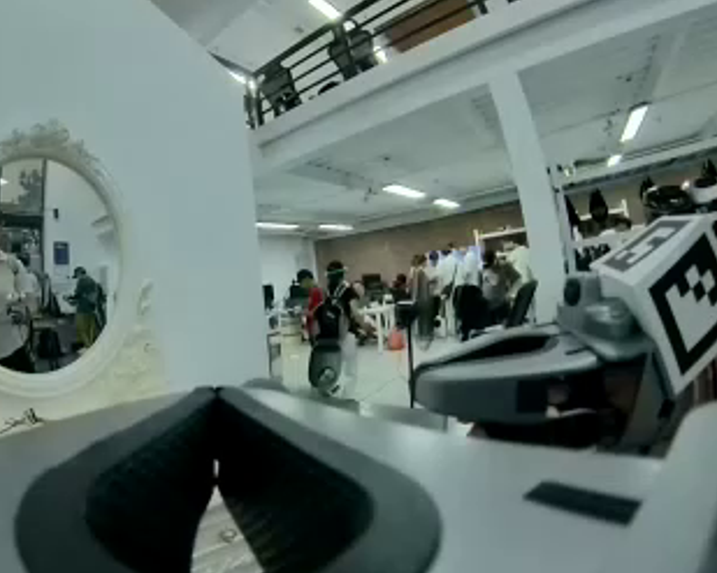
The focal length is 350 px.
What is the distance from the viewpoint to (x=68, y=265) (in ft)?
2.237

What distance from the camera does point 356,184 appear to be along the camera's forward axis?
15.386ft

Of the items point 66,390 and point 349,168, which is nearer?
point 66,390

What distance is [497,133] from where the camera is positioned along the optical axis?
148.19 inches

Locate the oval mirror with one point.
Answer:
[33,270]

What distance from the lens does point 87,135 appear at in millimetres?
683

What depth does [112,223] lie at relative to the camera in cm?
78.4

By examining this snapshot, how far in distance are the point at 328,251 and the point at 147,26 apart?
5.741 metres

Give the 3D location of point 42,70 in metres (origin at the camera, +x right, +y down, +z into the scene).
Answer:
(-0.796, -0.571, 0.548)

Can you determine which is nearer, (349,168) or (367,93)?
(367,93)

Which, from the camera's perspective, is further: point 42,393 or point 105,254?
point 105,254

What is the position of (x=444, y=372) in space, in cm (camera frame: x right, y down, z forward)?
(5.1, 5.0, 22.2)

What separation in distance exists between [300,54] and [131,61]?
3.230 metres

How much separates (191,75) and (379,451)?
1.405 metres

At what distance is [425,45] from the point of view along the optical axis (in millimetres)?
2570

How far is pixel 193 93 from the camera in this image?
3.477 ft

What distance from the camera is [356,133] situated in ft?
10.078

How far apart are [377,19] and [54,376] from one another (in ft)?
12.679
